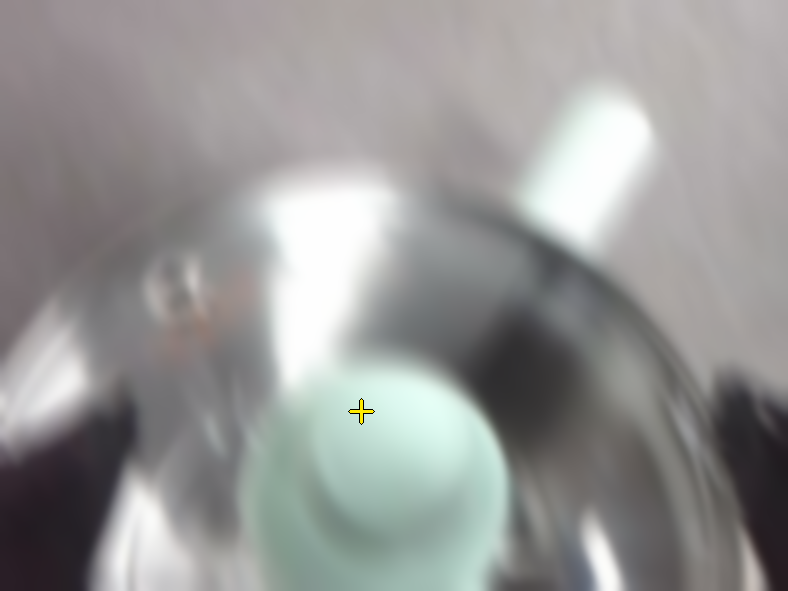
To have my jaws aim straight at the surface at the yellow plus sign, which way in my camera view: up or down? down
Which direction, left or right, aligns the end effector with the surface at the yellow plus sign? left
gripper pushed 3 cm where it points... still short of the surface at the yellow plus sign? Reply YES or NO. NO
